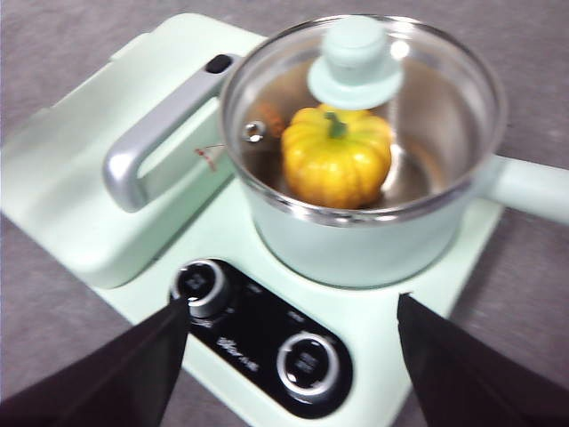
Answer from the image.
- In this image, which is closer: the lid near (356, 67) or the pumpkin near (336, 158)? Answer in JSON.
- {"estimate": "lid"}
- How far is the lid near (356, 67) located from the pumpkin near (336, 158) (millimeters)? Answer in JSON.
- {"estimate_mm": 72}
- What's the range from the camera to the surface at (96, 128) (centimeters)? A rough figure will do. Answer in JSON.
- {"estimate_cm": 32}
